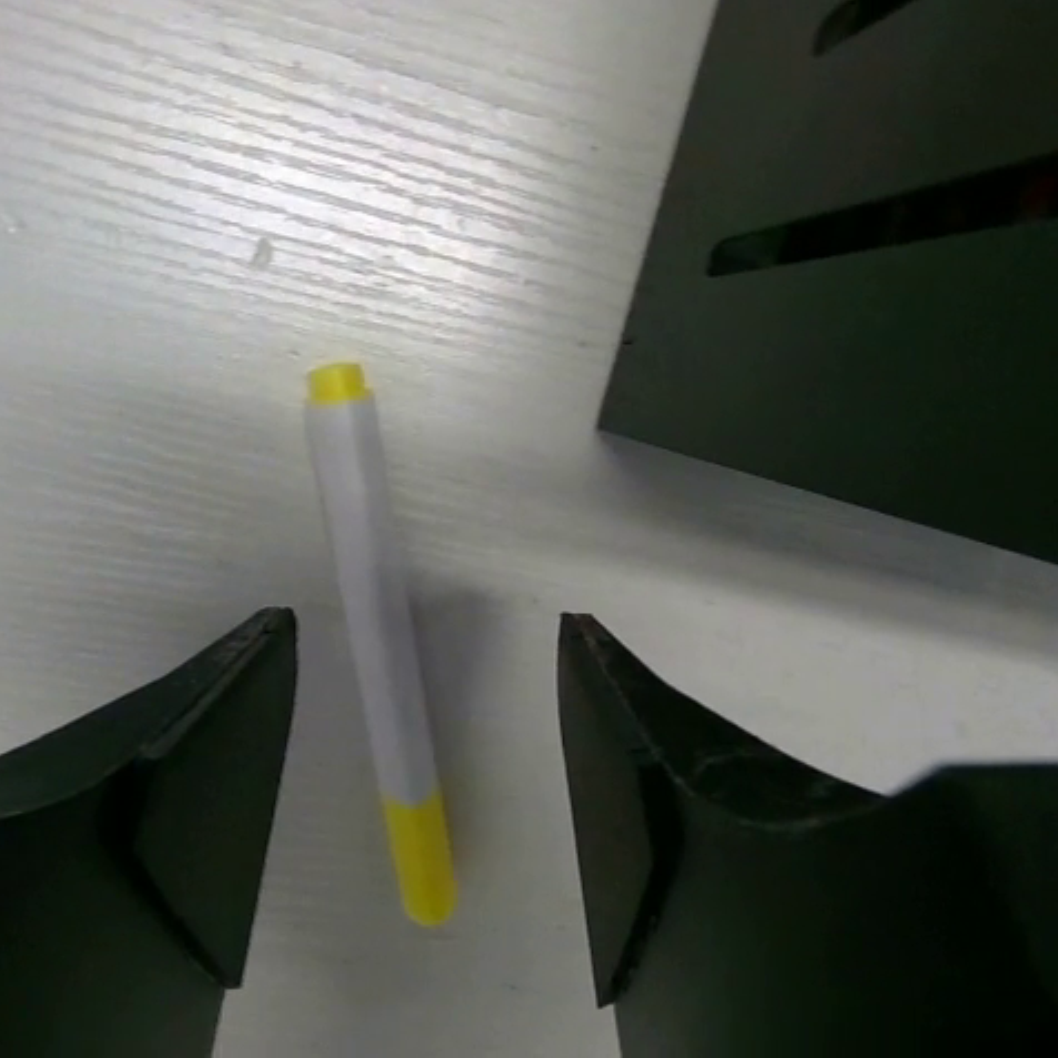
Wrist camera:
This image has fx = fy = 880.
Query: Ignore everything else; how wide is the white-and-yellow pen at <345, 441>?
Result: 0.5 in
